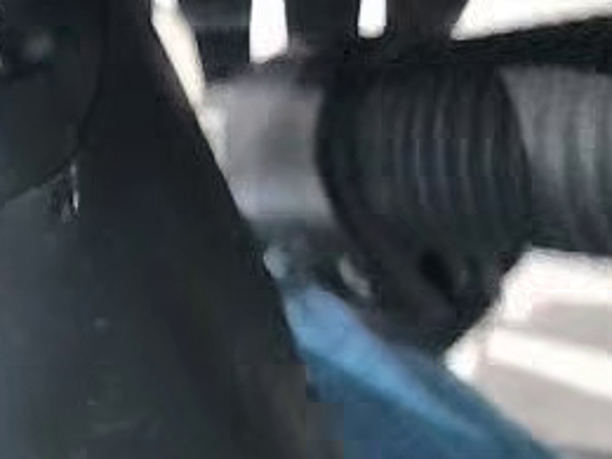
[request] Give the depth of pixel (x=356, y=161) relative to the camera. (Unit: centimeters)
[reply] 9.5
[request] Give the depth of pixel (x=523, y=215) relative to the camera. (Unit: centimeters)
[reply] 8.6
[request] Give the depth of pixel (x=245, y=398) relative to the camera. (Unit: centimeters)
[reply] 7.2
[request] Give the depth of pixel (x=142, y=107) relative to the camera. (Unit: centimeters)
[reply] 6.0
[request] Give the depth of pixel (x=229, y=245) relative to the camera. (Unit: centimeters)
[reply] 6.8
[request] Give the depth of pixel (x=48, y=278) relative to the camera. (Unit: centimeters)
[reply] 6.0
